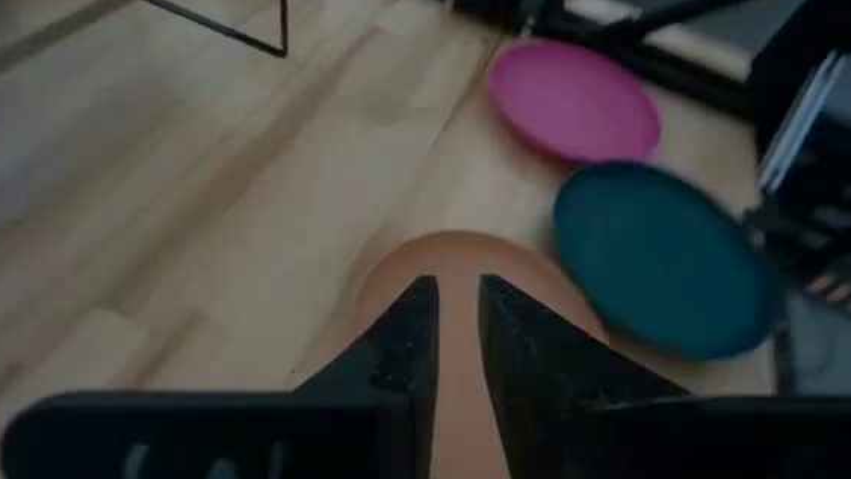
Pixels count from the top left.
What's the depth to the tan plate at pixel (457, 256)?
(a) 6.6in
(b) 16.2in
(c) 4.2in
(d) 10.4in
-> (b)
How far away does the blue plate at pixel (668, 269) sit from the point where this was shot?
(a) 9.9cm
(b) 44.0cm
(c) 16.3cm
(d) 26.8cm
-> (b)
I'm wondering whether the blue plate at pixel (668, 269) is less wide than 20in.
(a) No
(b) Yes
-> (b)
